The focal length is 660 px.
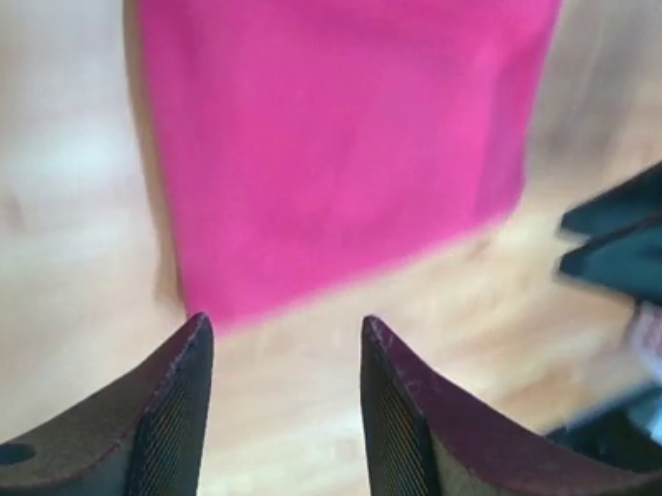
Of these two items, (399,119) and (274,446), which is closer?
(399,119)

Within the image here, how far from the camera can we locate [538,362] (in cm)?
50.2

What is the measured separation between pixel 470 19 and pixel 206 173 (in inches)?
5.28

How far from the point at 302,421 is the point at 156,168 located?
0.180 metres

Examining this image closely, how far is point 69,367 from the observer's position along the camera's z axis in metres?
0.249

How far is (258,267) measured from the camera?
271 millimetres

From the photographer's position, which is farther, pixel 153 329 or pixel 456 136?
pixel 456 136

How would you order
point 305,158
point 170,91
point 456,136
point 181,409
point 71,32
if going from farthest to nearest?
1. point 456,136
2. point 305,158
3. point 170,91
4. point 71,32
5. point 181,409

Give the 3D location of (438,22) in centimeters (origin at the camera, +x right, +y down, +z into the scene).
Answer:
(4.4, -9.3, 27.2)

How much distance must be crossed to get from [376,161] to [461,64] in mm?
57

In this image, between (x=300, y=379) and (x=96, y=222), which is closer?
(x=96, y=222)

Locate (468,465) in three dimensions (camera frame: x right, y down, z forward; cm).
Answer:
(1.5, 2.3, 7.1)

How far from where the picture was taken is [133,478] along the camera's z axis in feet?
0.240

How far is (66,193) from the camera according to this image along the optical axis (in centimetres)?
21.8

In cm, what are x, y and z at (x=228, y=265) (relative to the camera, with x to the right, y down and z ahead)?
(-4.1, 0.7, 26.2)

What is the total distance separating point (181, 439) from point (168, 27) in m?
0.148

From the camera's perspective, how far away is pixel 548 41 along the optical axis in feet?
1.092

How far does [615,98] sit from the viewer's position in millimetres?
403

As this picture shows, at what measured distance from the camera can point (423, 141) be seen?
0.295m

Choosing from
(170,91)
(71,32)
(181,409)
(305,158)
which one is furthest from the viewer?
(305,158)

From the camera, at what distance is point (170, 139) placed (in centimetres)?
22.6

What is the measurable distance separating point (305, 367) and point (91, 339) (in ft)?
0.400

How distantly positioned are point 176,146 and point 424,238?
14.5 centimetres
